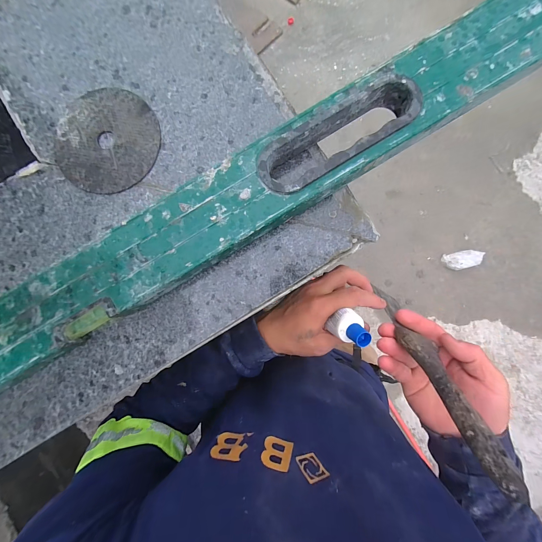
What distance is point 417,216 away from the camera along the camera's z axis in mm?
1337

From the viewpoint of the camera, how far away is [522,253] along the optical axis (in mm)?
1304

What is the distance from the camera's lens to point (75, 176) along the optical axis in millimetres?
214

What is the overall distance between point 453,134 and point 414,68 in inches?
57.80

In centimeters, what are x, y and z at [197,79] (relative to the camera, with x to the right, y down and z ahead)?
(-6.2, -16.2, 21.6)

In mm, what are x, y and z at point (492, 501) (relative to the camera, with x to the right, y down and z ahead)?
(214, 223, 247)

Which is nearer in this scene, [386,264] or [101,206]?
[101,206]

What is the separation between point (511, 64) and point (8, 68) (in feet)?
1.319

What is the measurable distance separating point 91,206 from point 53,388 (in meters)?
0.150

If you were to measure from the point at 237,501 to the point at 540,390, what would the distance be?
5.700 ft

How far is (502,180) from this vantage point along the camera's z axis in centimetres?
131.2

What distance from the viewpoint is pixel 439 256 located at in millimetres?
1313

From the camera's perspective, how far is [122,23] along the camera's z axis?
22.1 cm

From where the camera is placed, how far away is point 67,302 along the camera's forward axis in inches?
7.26

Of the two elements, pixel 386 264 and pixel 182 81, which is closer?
pixel 182 81

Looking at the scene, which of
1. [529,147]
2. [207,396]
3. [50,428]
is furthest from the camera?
[529,147]

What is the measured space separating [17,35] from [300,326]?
0.370 metres

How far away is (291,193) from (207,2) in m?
0.192

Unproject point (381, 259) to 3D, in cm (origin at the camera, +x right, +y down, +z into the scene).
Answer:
(58.8, -6.1, 135.4)

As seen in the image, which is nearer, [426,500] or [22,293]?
[22,293]

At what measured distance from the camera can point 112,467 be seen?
0.790 ft

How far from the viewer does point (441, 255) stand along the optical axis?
131.0 cm

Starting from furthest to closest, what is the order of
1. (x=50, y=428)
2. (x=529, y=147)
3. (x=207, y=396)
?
(x=529, y=147) → (x=207, y=396) → (x=50, y=428)
